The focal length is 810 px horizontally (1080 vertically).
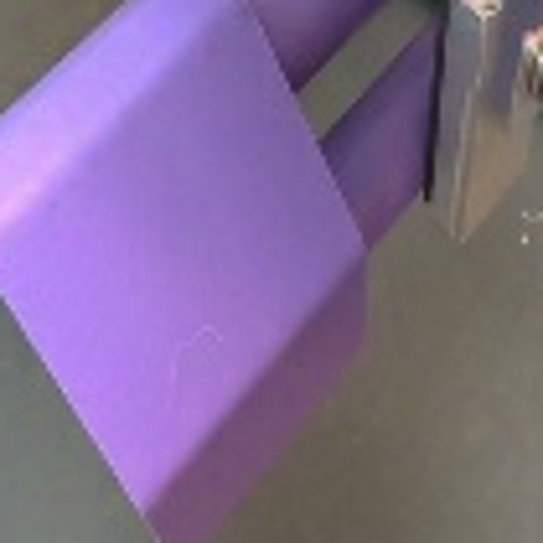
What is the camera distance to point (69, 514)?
0.732ft

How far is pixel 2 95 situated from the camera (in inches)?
10.26

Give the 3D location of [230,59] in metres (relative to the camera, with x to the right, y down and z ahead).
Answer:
(-0.005, -0.019, 0.098)

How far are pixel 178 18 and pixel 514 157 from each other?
6.1cm

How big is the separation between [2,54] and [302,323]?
0.606ft

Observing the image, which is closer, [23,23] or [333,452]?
[333,452]

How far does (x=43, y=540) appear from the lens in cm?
22.0

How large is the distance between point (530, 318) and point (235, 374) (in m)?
0.169

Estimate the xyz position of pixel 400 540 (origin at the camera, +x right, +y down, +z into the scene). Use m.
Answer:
(0.035, 0.054, 0.216)

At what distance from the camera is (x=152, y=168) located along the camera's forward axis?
3.76 inches

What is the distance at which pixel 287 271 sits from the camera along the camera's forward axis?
0.346 ft

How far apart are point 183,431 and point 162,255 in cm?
1.7

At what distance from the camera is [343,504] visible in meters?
0.222

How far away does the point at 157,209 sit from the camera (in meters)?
0.096

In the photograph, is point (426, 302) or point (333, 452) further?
point (426, 302)

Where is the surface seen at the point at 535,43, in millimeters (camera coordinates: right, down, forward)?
(37, -24, 110)

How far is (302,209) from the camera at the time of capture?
0.106 metres

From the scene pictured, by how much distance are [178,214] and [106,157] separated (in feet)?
0.034

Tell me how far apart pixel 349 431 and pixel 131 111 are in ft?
0.498

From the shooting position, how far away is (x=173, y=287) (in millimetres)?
98
